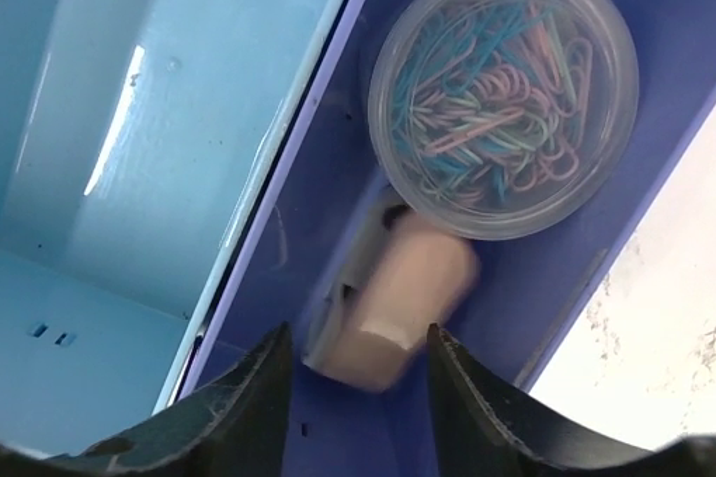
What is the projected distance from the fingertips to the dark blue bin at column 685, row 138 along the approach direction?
approx. 1.0 centimeters
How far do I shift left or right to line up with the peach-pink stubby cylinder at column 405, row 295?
right: 1.3 centimeters
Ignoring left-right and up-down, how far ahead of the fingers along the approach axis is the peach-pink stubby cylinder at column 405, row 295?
approx. 1.0 centimeters
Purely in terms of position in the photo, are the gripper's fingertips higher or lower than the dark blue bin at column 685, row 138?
lower
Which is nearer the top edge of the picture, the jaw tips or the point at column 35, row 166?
the point at column 35, row 166
